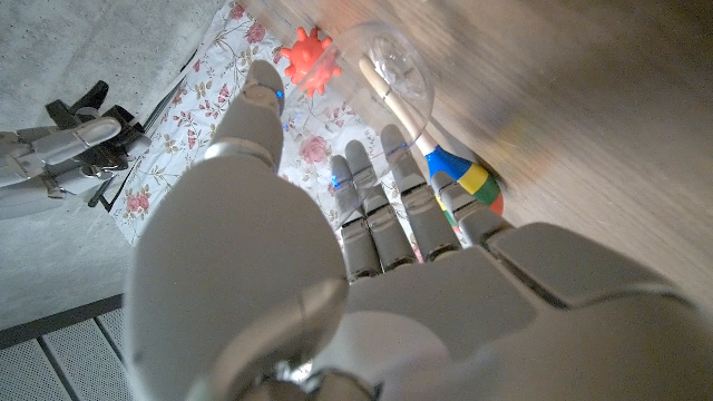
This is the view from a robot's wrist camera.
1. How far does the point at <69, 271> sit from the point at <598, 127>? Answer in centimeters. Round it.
About 168 centimeters apart.
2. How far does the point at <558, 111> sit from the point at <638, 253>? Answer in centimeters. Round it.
About 11 centimeters apart.
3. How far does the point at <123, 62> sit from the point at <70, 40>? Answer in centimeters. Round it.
About 11 centimeters apart.
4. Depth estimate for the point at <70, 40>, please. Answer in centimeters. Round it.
The camera is 62 centimeters from the point at <70, 40>.
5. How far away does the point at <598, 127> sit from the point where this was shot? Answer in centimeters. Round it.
10 centimeters or so.
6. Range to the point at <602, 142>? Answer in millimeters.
Estimated at 104 millimeters.
